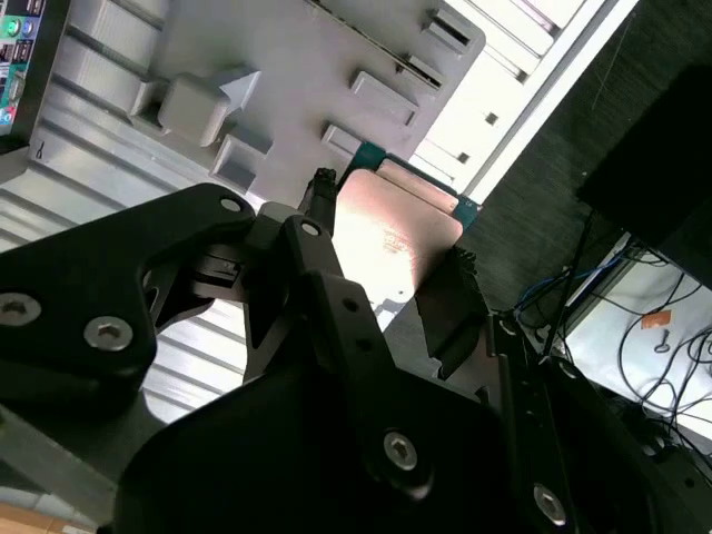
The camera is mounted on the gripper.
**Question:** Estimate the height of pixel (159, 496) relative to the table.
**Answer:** 0.348 meters.

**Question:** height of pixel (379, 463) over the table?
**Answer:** 0.341 meters.

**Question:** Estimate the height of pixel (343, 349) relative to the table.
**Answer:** 0.322 meters.

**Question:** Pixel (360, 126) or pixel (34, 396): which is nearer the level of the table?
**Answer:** Pixel (360, 126).

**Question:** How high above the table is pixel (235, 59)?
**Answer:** 0.000 meters.

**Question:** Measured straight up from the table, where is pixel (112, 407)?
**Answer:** 0.335 meters.

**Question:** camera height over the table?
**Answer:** 0.380 meters.

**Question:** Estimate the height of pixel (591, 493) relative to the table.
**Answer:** 0.324 meters.

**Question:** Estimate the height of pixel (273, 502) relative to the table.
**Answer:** 0.345 meters.

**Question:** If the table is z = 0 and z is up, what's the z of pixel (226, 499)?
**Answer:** 0.346 meters.

